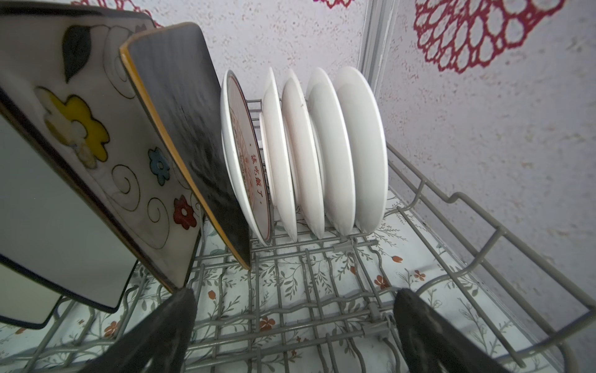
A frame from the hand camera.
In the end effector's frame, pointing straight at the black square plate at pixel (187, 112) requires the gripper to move up.
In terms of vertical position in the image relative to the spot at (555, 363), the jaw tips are further up.
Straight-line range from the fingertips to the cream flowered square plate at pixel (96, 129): 173 millimetres.
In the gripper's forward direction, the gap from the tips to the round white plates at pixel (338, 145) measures 97 millimetres.
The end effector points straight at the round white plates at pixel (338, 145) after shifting 36 millimetres right and 37 millimetres up.
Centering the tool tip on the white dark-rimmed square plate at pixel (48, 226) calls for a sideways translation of 186 millimetres left.
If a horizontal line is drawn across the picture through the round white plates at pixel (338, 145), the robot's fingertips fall below it.
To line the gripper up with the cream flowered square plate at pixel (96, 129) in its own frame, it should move 140 millimetres left and 52 millimetres up.
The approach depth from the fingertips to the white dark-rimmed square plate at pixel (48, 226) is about 67 millimetres.
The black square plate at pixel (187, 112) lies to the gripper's left.
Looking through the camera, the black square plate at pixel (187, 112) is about 162 millimetres away.
